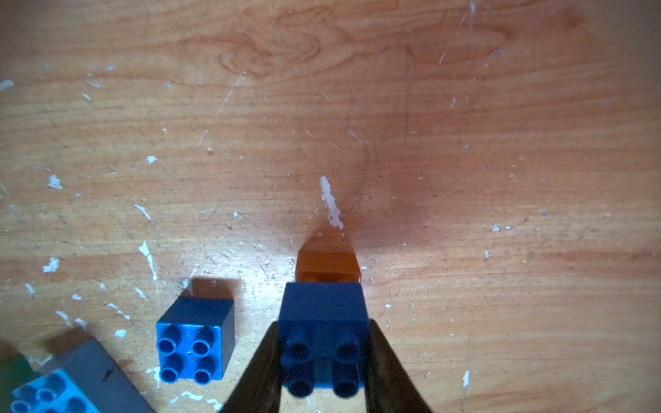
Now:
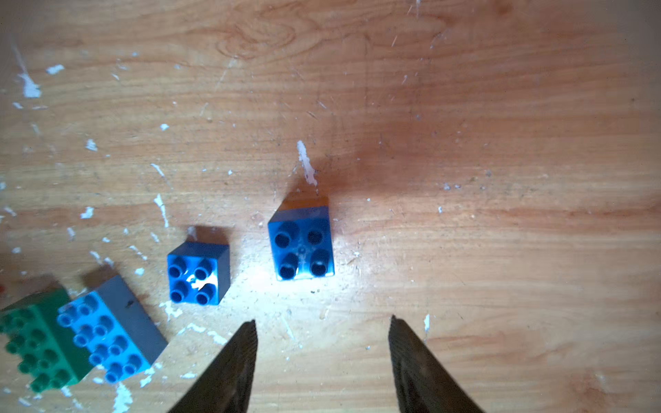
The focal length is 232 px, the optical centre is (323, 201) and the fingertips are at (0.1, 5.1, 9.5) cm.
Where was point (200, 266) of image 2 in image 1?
[199, 338]
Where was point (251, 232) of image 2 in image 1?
[261, 284]
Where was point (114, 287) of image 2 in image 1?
[88, 357]
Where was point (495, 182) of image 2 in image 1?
[551, 222]
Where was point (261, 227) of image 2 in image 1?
[273, 278]
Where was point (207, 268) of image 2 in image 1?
[208, 339]
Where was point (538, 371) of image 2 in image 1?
out of view
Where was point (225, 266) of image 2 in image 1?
[229, 326]
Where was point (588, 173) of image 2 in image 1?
[656, 211]
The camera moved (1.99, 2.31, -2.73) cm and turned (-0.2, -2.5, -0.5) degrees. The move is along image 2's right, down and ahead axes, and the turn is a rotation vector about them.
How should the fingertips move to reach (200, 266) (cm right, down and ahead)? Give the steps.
In image 1: (199, 338)
Lens distortion: small
Without the rotation = (199, 338) rotated by (0.2, 2.5, 0.5) degrees = (211, 333)
Shift in y = 333 - 266 = 67 px
Pixels from centre = 333 - 201 = 132 px
Depth = (focal length * move down - pixels from centre * move ahead) / shift = (232 * 2.31 - 132 * (-2.73)) / 67 = (535.92 - (-360.36)) / 67 = 896.28 / 67 = 13.4 cm
Right of the camera ~ -7.1 cm
Down from the camera ~ 3.5 cm
From the fingertips = (right, down, depth) - fingertips = (-7.1, 3.5, 13.4) - (0.1, 5.1, 9.5) = (-7.2, -1.6, 3.9) cm
Between the fingers? no
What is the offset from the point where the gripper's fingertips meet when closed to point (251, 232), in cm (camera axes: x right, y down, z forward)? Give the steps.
In image 1: (261, 284)
Lens distortion: small
Without the rotation = (261, 284) rotated by (0.2, 2.5, 0.5) degrees = (271, 282)
Shift in y = 282 - 232 = 50 px
Pixels from centre = 282 - 201 = 81 px
Depth = (focal length * move down - pixels from centre * move ahead) / shift = (232 * 2.31 - 81 * (-2.73)) / 50 = (535.92 - (-221.13)) / 50 = 757.05 / 50 = 15.1 cm
Right of the camera = (x - centre x) * depth / focal length = (251 - 323) * 15.1 / 232 = -4.7 cm
Down from the camera = (y - centre y) * depth / focal length = (232 - 201) * 15.1 / 232 = 2.0 cm
From the fingertips = (right, down, depth) - fingertips = (-4.7, 2.0, 15.1) - (0.1, 5.1, 9.5) = (-4.8, -3.1, 5.6) cm
Between the fingers? no
